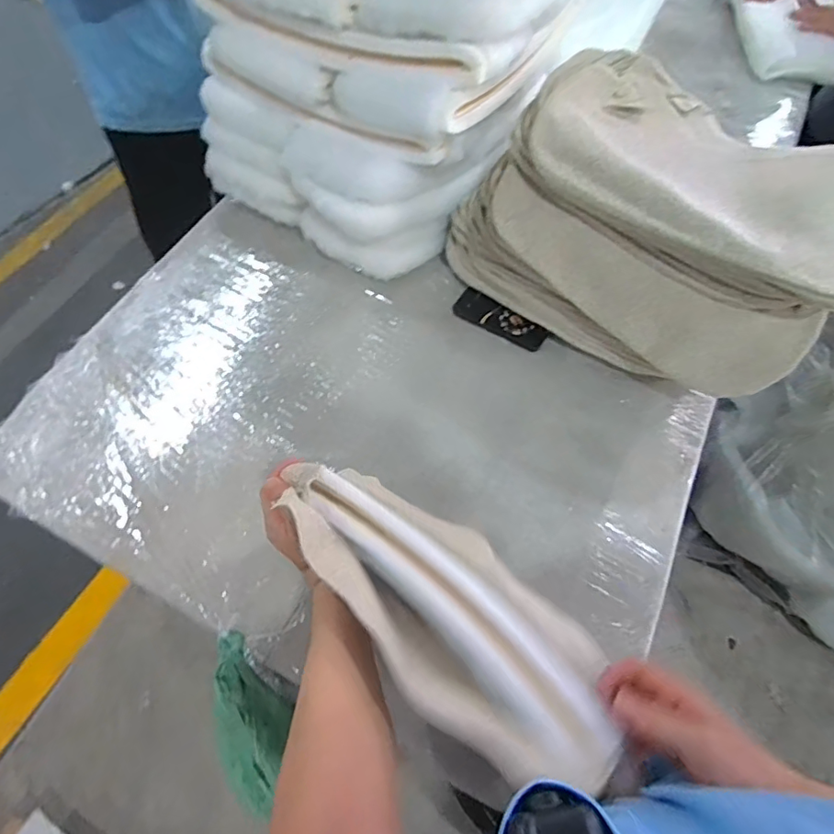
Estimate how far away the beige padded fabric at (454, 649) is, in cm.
50.7
